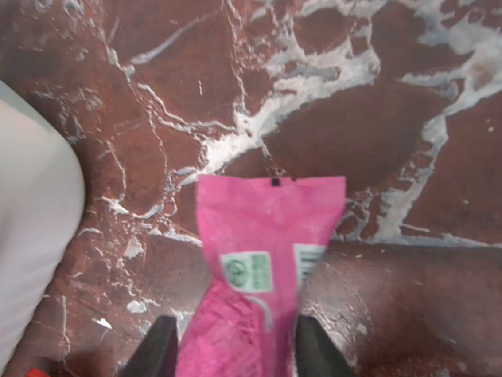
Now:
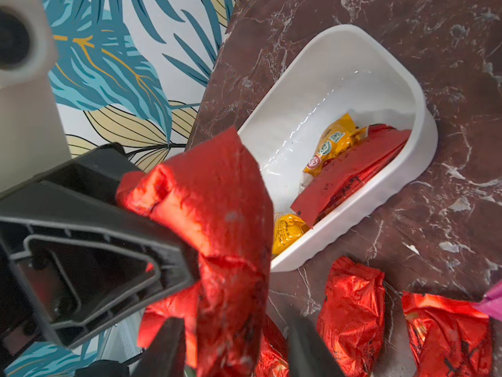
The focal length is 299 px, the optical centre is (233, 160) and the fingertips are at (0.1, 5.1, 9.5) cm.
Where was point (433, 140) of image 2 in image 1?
[75, 174]
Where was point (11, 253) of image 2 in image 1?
out of view
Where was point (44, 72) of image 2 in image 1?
out of view
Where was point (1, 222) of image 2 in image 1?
out of view
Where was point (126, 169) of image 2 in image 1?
out of view
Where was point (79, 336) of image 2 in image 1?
out of view
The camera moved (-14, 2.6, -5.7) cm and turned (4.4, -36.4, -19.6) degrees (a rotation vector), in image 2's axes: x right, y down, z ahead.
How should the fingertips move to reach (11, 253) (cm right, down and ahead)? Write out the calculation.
Same point in image 1: out of view, so can't triangulate
Depth: about 11.2 cm
Right of the camera: about -8.3 cm
Down from the camera: about 3.2 cm
Offset = (right, down, depth) - fingertips = (-8.3, 3.2, 11.2) - (0.1, 5.1, 9.5) = (-8.4, -1.9, 1.7) cm
Between the fingers? no
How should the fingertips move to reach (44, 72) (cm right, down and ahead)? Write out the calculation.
Same point in image 1: out of view, so can't triangulate
Depth: about 13.3 cm
Right of the camera: about -8.4 cm
Down from the camera: about -3.7 cm
Offset = (right, down, depth) - fingertips = (-8.4, -3.7, 13.3) - (0.1, 5.1, 9.5) = (-8.5, -8.8, 3.8) cm
Between the fingers? no
